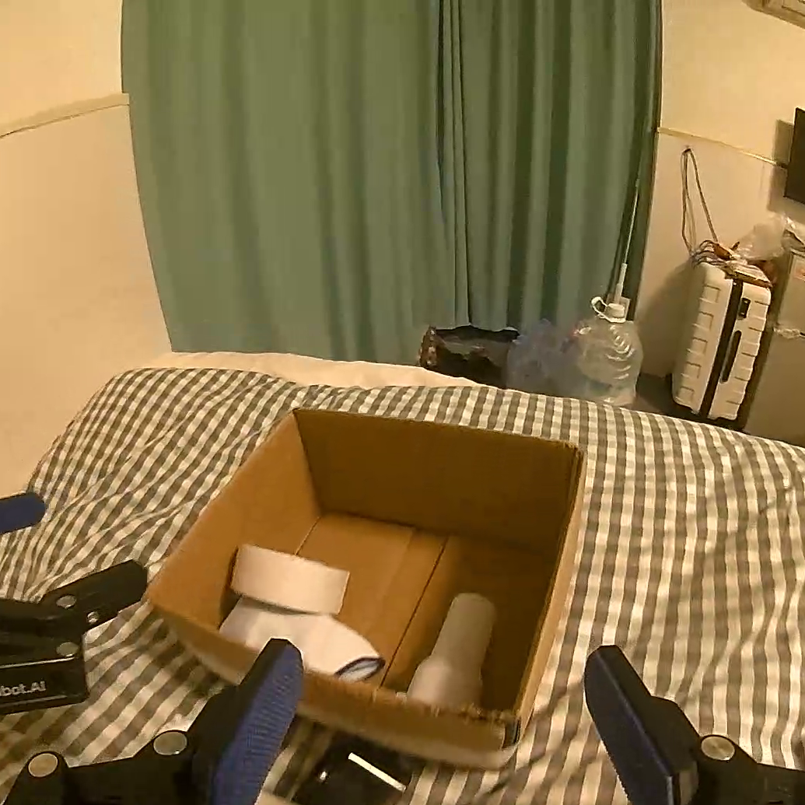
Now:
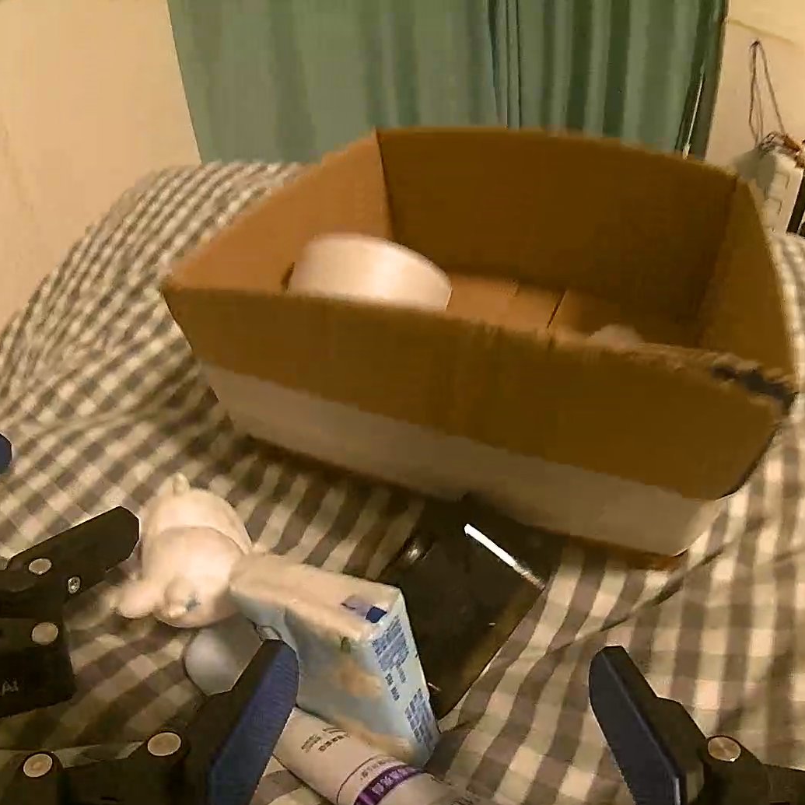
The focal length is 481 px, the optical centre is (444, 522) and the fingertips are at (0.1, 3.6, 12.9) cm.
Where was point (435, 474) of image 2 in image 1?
[334, 722]
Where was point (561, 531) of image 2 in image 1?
[419, 755]
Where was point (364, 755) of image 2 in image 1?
out of view
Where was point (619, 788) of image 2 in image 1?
out of view
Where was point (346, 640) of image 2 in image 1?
out of view
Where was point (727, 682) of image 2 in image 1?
out of view
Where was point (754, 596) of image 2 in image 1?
[549, 796]
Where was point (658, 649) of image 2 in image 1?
out of view
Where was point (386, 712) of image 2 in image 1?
out of view
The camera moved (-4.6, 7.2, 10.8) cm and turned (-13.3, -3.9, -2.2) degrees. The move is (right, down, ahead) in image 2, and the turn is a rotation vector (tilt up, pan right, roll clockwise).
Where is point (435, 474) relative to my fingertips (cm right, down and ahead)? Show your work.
In image 1: (334, 722)
Lens distortion: too large to triangulate
Estimated depth ≈ 17.9 cm
Right of the camera = (x - centre x) * depth / focal length = (435 - 444) * 17.9 / 481 = -0.3 cm
Down from the camera = (y - centre y) * depth / focal length = (474 - 522) * 17.9 / 481 = -1.8 cm
From the fingertips = (right, down, depth) - fingertips = (-0.3, -1.8, 17.9) - (0.1, 3.6, 12.9) = (-0.4, -5.4, 5.0) cm
If I closed now, would that point be between the fingertips? no
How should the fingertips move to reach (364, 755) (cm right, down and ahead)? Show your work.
In image 1: out of view, so can't triangulate
Estimated depth ≈ 13.1 cm
Right of the camera ≈ -2.4 cm
Down from the camera ≈ 7.0 cm
From the fingertips = (right, down, depth) - fingertips = (-2.4, 7.0, 13.1) - (0.1, 3.6, 12.9) = (-2.5, 3.4, 0.2) cm
If I closed now, would that point be between the fingertips? no
